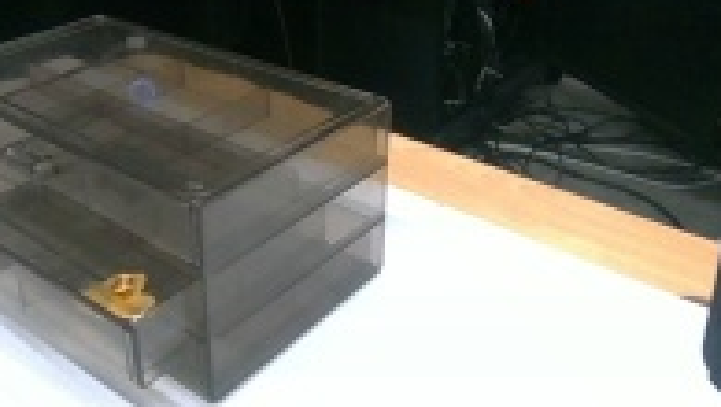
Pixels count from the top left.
Prompt: Distance of the box at pixel (153, 201) from the lens?
Response: 12.5 in

Prompt: Work out how far pixel (604, 260) is from the camera's viewpoint.
Response: 19.6 in

Prompt: the depth at pixel (423, 49)?
Response: 73.8 in

Prompt: If you measured from the camera, how much farther would pixel (419, 42) be than pixel (212, 397)?
Response: 59.6 in

